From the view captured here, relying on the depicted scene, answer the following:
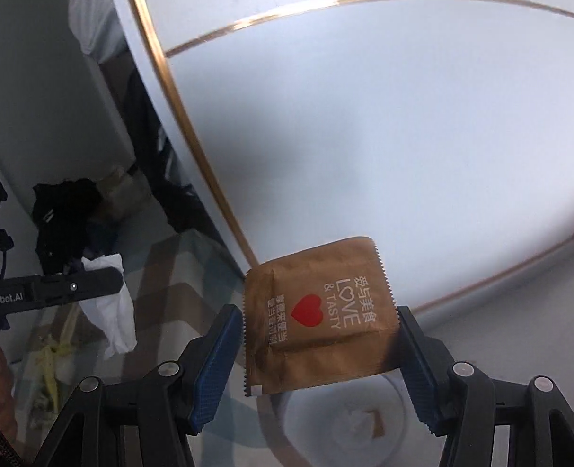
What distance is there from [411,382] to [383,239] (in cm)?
34.6

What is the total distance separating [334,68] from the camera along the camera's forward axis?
0.260 m

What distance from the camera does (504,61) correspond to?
245 millimetres

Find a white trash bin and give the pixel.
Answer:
[347, 432]

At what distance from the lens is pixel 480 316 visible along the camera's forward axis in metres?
0.580

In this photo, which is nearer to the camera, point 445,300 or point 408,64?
point 408,64

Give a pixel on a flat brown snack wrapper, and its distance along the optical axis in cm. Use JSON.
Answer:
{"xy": [319, 323], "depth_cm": 10.8}

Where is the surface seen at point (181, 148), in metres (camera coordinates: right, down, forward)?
(-0.117, -0.092, 0.296)

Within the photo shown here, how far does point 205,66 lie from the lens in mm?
247

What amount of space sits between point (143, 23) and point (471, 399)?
0.349 m

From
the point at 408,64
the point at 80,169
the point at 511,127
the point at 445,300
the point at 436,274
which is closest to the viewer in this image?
the point at 408,64

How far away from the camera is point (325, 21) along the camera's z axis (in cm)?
22.9

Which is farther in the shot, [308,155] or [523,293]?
[523,293]

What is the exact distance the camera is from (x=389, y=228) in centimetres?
40.0

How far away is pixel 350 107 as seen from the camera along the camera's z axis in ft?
0.945

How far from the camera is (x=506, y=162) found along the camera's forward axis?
1.118ft

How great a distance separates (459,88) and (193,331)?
1.453 feet

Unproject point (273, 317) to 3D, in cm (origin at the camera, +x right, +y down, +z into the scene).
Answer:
(-0.6, 3.4, 11.7)

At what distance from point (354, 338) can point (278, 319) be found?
1.24 inches
